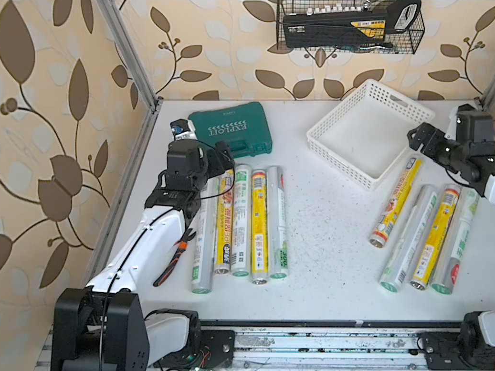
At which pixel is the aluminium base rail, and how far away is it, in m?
(254, 350), 0.763 m
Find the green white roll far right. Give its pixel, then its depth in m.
(455, 242), 0.865 m
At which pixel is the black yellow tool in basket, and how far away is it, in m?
(372, 23), 0.823 m
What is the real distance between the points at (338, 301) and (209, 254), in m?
0.330
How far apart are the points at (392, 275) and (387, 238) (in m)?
0.099
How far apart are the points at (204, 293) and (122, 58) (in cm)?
73.7
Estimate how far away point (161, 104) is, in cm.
123.7
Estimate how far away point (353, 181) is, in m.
1.013
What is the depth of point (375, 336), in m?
0.785
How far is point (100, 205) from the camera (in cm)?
97.9
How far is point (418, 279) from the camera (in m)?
0.823
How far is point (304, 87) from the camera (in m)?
1.208
